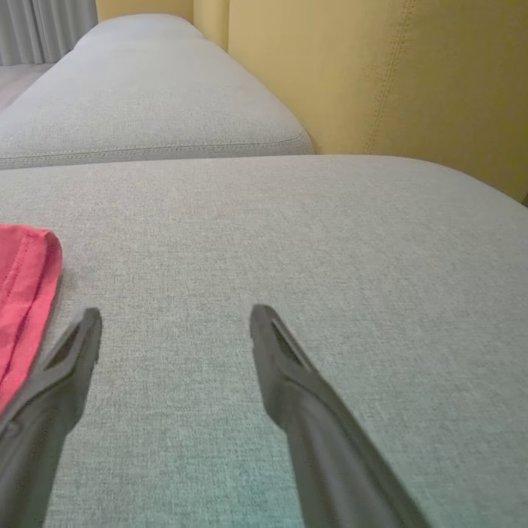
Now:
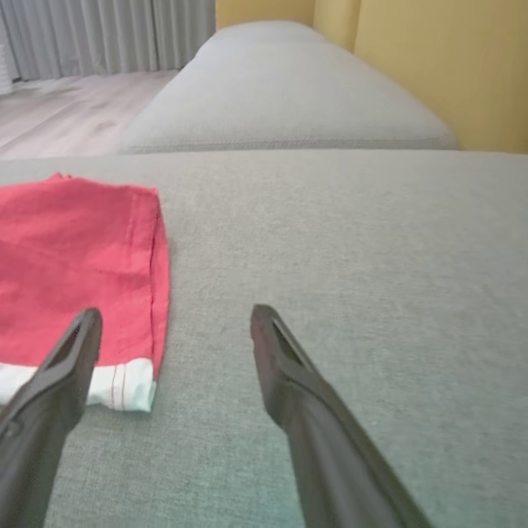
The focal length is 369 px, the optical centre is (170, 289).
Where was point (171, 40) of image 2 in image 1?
[54, 31]
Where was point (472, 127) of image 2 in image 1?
[324, 127]
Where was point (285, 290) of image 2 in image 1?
hidden
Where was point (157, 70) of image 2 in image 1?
[41, 62]
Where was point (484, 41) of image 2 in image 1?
[327, 42]
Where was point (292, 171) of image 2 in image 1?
[129, 193]
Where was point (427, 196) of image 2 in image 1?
[258, 218]
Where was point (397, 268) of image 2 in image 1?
[211, 315]
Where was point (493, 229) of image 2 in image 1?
[315, 253]
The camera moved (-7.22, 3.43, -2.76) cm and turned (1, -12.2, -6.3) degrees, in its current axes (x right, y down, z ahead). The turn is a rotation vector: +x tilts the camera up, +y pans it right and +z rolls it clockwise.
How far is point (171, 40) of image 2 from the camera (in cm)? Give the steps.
In image 1: (54, 31)
Lens distortion: small
Corrected for the turn = (54, 31) rotated by (-1, 12.2, 6.3) degrees = (164, 43)
Parallax in x = 164 − 171 = -7 px, too small to triangulate
Depth ≈ 324.3 cm
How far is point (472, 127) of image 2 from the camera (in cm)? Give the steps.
In image 1: (324, 127)
Lens distortion: too large to triangulate
Depth ≈ 54.0 cm
